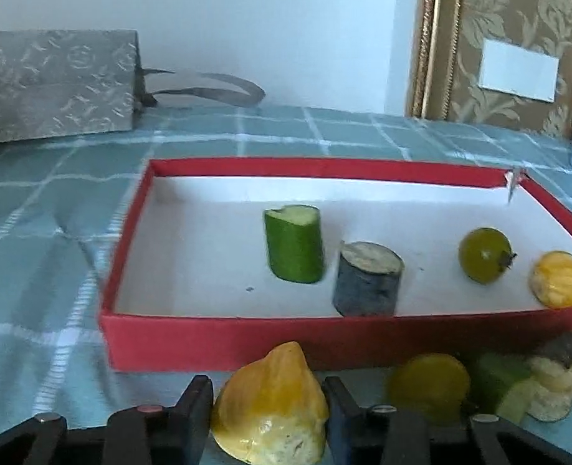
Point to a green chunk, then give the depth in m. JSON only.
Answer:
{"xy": [505, 390], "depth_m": 0.169}

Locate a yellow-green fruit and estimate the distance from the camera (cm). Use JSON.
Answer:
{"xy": [427, 383], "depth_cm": 17.0}

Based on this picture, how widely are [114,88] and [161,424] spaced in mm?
471

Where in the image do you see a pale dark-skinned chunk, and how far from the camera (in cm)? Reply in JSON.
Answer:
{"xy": [561, 373], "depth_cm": 17.3}

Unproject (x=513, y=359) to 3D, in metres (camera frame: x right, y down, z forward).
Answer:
(0.101, 0.053, 0.182)

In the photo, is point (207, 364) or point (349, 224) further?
point (349, 224)

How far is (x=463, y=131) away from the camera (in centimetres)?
65.0

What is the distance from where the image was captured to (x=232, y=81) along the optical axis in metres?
0.608

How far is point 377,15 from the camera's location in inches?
29.85

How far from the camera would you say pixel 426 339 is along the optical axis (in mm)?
202

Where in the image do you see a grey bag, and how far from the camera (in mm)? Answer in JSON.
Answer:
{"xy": [34, 85], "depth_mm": 451}

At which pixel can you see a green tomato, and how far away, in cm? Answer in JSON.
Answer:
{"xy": [485, 247], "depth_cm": 27.2}

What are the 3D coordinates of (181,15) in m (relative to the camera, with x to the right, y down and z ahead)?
(-0.172, -0.370, 0.715)

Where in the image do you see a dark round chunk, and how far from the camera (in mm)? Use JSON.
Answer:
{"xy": [367, 279], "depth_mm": 225}

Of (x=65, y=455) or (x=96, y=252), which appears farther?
(x=96, y=252)

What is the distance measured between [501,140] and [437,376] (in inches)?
22.16

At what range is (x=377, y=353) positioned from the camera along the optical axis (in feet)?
0.666

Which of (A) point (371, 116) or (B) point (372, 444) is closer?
(B) point (372, 444)

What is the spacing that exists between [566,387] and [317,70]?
719 millimetres

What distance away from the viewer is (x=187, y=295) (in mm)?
247

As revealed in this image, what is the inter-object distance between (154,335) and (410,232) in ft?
0.698

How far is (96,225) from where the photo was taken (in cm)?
31.4

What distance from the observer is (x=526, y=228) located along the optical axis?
35.8 cm
